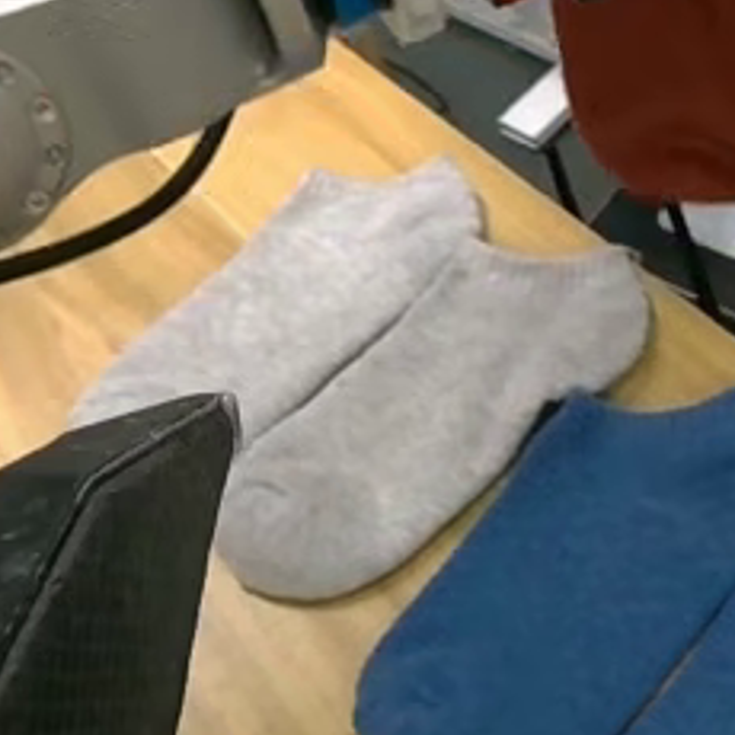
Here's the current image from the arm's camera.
the light grey sock at [349, 487] tip-to-tip length ... 17.3 centimetres
the light grey sock at [349, 487] camera distance ... 41.9 centimetres
